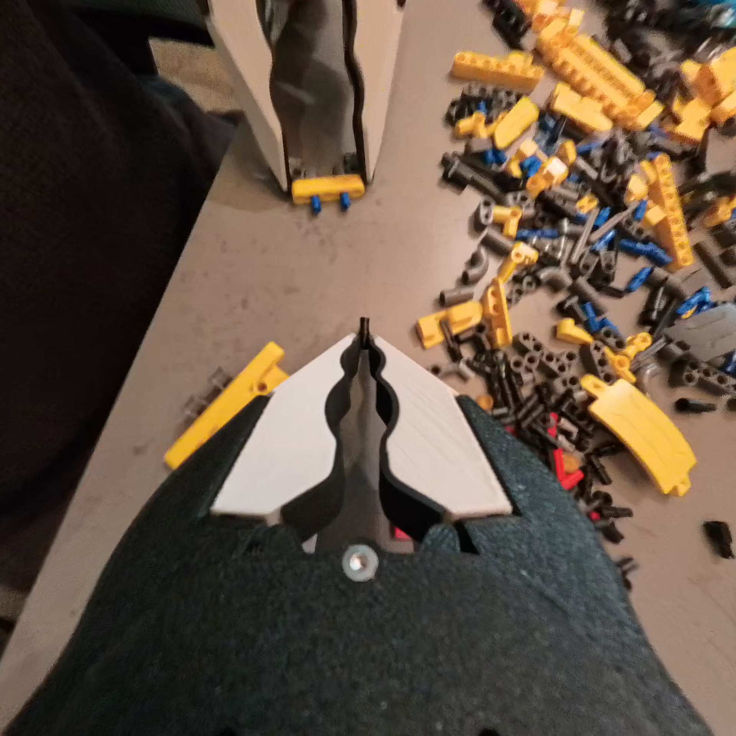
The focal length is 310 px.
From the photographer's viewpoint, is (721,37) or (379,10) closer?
(379,10)

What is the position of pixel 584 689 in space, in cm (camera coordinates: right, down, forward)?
(2.8, 4.1, 4.0)

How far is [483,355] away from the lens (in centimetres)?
16.0

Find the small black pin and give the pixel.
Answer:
[364, 327]

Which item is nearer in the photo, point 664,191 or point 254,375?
point 254,375

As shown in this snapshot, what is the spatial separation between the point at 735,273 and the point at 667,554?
6.58 inches

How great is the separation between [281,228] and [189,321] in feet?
0.228

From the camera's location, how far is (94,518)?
0.452ft

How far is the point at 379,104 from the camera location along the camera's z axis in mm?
148

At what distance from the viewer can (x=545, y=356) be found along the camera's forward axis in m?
0.159

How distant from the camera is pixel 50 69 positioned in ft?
0.496

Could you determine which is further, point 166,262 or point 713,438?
point 166,262

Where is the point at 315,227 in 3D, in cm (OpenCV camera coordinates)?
(-2.9, -7.8, 17.1)

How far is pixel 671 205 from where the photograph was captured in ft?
0.594

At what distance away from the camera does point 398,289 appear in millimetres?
168

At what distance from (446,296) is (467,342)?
2.7cm

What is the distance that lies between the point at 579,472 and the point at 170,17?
0.458 m

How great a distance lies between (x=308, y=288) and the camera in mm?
165
